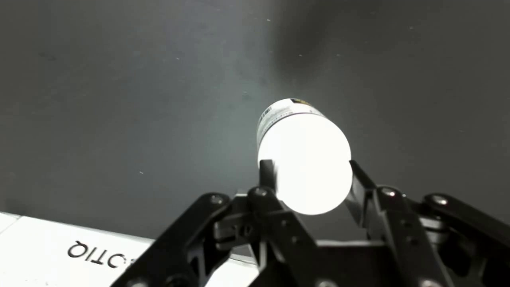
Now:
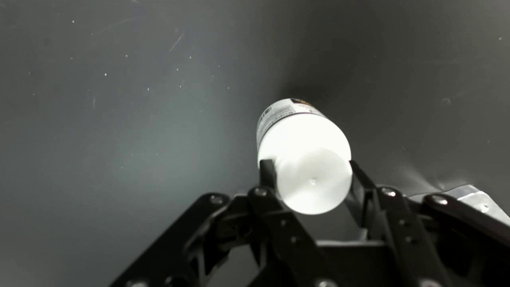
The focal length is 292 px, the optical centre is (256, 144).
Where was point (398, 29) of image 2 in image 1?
out of view
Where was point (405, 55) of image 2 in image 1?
out of view
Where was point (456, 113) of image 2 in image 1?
out of view
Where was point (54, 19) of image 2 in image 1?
[254, 22]
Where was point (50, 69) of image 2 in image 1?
[257, 66]
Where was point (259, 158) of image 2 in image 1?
moved
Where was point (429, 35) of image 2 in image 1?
out of view
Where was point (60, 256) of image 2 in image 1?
hidden
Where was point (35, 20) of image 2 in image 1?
[239, 29]
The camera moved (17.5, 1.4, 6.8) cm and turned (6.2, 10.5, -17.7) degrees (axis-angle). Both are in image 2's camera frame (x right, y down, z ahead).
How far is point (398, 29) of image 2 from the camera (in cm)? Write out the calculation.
Match in image 1: out of view, so can't triangulate
Depth by eye ≈ 30.0 cm
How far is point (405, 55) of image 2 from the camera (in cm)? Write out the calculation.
Match in image 1: out of view, so can't triangulate
Depth by eye ≈ 30.8 cm
